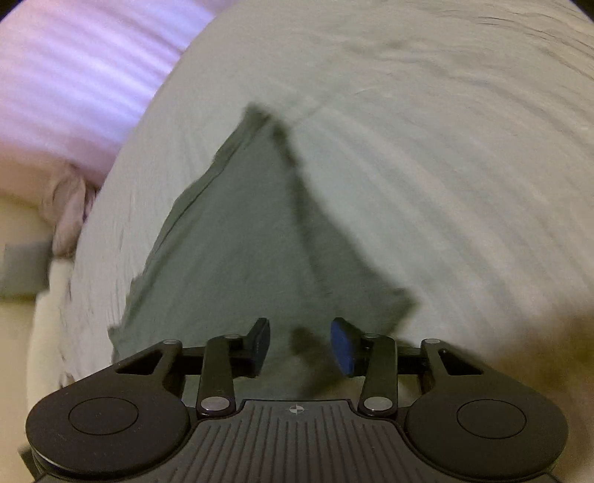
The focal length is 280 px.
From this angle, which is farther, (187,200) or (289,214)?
(187,200)

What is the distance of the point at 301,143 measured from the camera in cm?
21.7

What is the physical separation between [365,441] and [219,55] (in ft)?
2.222

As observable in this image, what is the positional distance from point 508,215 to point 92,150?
1.615 meters

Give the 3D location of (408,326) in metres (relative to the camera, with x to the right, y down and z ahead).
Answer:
(0.054, 0.036, 0.129)

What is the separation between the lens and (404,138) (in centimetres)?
15.7

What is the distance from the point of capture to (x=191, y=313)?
0.837 ft

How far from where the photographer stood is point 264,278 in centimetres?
20.2

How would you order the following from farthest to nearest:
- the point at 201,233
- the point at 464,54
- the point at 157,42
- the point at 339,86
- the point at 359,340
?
1. the point at 157,42
2. the point at 201,233
3. the point at 339,86
4. the point at 464,54
5. the point at 359,340

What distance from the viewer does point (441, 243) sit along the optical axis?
0.129 m

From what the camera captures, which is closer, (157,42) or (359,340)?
(359,340)

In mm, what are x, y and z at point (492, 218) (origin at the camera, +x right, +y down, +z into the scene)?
(96, -19, 113)

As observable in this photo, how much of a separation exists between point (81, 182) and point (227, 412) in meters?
1.597

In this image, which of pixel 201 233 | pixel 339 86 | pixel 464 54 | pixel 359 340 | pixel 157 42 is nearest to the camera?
pixel 359 340

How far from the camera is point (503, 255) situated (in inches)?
4.18

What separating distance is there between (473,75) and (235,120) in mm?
274

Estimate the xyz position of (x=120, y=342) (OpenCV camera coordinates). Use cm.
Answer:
(-31.6, 15.0, 39.1)

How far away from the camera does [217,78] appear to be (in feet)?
1.370

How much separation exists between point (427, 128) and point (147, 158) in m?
0.643

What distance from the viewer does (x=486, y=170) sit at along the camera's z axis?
120 mm

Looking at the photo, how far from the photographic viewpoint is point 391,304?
0.449ft

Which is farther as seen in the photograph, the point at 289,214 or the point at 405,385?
the point at 289,214

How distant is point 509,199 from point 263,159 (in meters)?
0.203
